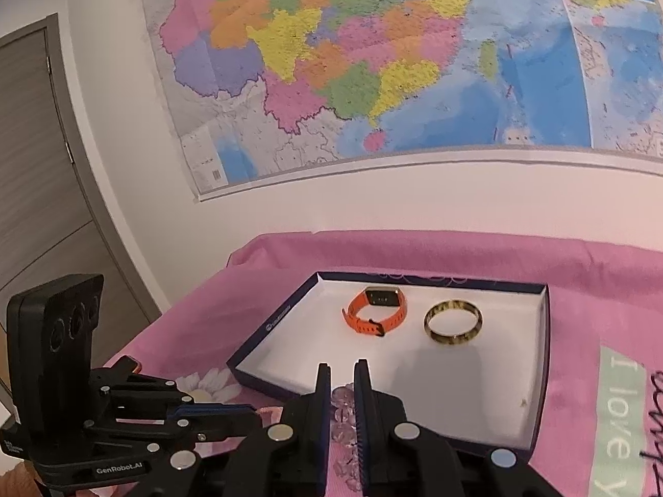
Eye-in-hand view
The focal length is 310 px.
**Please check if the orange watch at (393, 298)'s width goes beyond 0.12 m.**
nope

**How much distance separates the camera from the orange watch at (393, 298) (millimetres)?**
360

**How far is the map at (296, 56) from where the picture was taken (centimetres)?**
35.4

